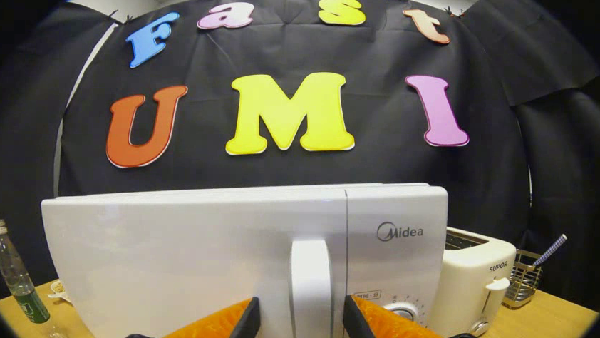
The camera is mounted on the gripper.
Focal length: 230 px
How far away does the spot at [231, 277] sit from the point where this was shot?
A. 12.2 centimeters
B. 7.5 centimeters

A

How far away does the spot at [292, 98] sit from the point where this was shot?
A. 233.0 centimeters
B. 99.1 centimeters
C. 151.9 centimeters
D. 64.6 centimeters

D

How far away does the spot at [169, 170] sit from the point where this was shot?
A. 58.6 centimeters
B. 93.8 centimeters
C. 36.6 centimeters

A

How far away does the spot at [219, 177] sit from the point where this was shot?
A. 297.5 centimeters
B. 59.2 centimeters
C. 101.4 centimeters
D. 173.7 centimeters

B

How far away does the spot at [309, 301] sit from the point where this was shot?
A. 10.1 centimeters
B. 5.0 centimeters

A

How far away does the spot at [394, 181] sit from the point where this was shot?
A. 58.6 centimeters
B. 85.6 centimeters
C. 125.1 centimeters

A

